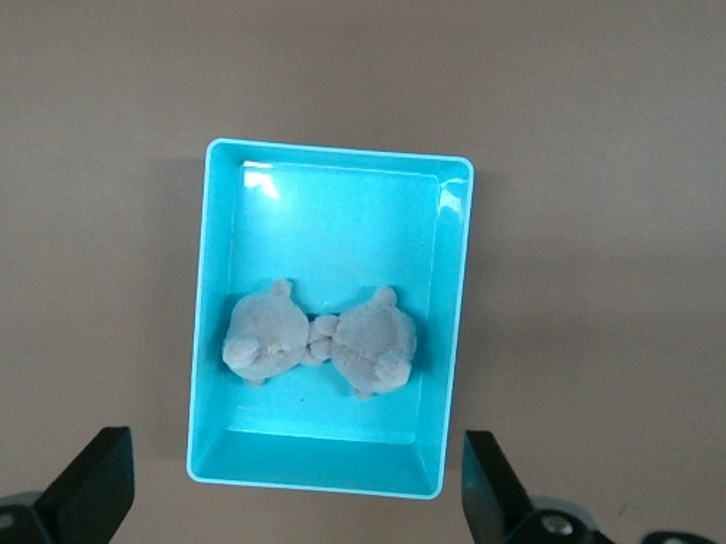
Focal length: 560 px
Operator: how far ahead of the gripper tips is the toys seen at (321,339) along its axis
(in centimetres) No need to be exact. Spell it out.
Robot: Forty-one centimetres.
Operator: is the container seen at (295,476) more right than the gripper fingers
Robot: No.
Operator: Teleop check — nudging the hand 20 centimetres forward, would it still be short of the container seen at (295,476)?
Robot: Yes.
